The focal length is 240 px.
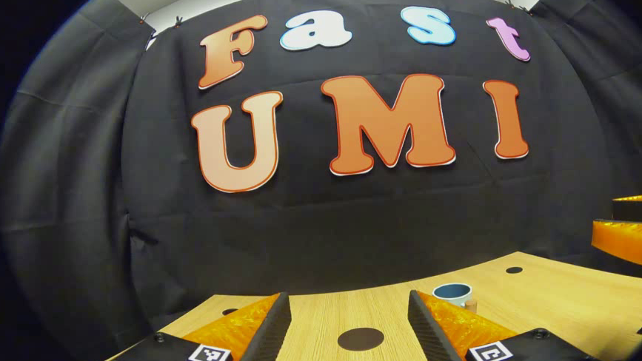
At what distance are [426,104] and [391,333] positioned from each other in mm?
670

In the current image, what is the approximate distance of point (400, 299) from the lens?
20.14 inches

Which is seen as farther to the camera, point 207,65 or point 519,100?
point 207,65

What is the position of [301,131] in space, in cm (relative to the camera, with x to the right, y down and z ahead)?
(-5.7, -15.4, 63.5)

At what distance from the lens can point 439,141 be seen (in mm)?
595

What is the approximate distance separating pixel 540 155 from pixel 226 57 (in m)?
1.098

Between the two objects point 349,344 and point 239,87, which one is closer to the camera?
point 349,344

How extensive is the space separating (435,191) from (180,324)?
80.8cm

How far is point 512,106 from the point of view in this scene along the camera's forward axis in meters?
0.530

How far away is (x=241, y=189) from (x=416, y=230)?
0.513m

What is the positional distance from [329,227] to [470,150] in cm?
48.7

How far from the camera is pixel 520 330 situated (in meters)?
0.222

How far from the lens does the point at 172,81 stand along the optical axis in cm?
66.0

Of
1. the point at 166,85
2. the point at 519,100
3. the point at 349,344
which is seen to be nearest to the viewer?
the point at 349,344

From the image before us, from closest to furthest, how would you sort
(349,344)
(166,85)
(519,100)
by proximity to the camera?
(349,344) → (519,100) → (166,85)

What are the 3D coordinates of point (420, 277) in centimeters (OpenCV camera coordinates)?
(29.3, 33.2, 60.7)

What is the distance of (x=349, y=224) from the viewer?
2.051 ft

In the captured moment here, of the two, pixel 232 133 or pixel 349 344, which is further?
pixel 232 133

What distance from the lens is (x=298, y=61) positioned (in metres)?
0.626

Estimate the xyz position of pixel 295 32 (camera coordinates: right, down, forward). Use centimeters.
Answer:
(-10.1, -54.3, 61.8)

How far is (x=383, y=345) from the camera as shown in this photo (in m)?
0.322

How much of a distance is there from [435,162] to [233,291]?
2.510 ft

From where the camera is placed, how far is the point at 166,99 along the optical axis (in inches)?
25.47
